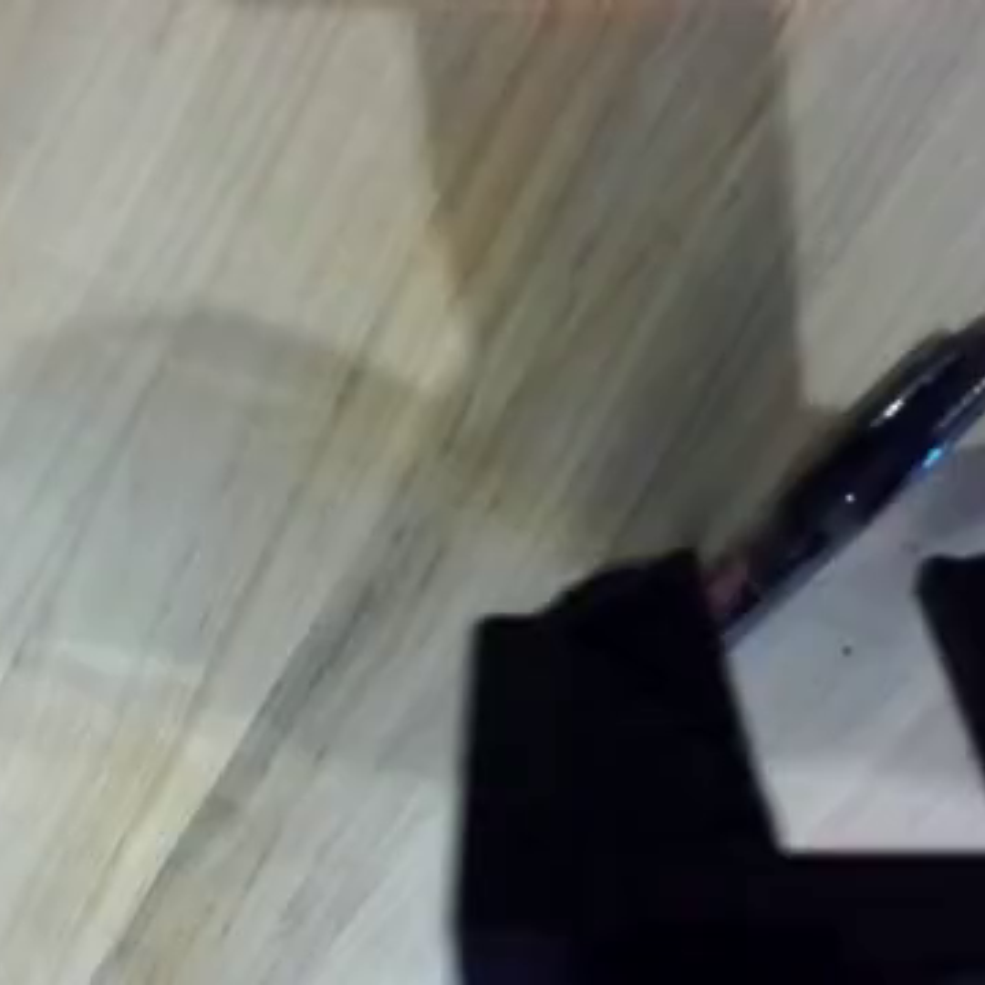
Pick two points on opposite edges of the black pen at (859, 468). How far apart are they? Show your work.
Actual span ≈ 1.7 cm
Endpoints: (832, 441), (894, 503)
Span in pixels = sqrt((894 - 832)^2 + (503 - 441)^2) = 88 px
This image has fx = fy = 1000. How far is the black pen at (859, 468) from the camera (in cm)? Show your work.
Depth = focal length * actual span / span in pixels = 1000 * 1.7 / 88 = 19.3 cm
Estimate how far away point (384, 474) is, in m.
0.19
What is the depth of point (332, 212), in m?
0.16
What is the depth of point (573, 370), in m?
0.18
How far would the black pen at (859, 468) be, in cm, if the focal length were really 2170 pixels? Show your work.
Depth = focal length * actual span / span in pixels = 2170 * 1.7 / 88 = 41.9 cm
